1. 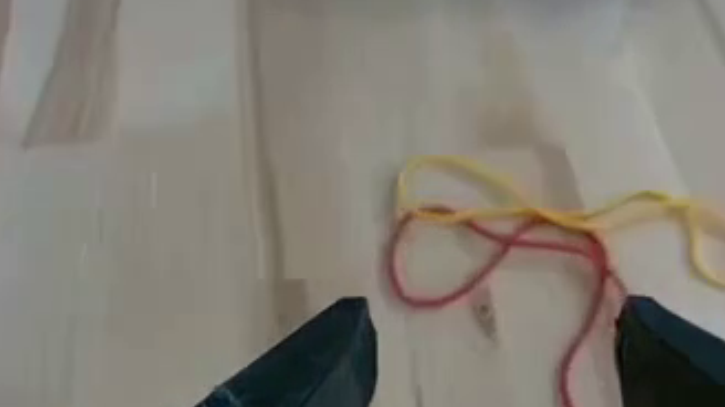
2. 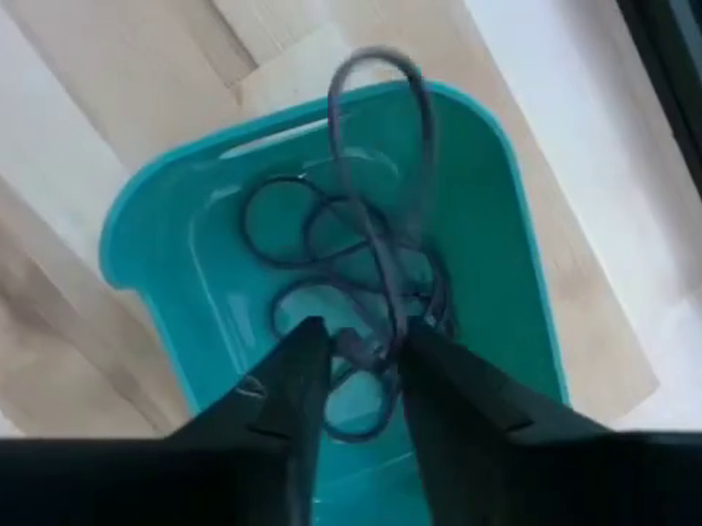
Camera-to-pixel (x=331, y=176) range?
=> About 167 mm.
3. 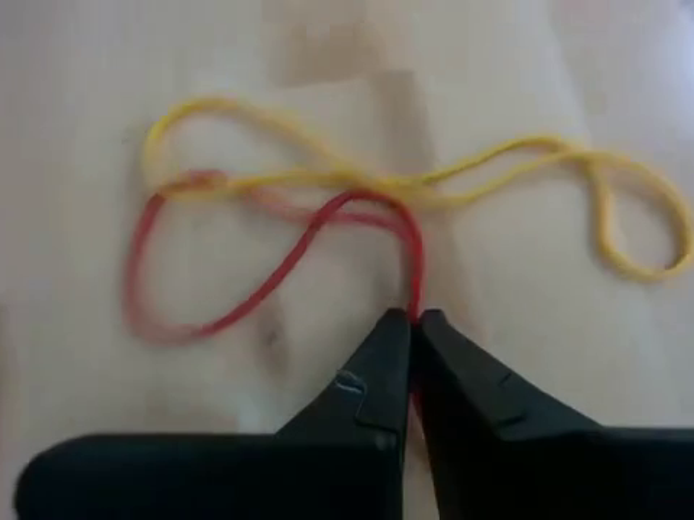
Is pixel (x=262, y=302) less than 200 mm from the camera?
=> Yes.
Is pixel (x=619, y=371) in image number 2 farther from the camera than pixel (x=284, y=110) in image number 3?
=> Yes.
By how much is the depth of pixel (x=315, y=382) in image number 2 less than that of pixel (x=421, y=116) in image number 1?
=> 217 mm.
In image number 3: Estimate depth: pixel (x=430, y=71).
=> About 126 mm.
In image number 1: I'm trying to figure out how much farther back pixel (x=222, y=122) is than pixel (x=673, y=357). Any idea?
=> About 206 mm.
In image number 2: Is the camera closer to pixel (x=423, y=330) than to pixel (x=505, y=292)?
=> Yes.
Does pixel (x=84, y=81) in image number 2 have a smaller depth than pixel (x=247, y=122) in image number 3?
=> No.
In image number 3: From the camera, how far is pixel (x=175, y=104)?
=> About 125 mm.
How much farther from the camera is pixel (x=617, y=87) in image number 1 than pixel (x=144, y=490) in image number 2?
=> 271 mm.
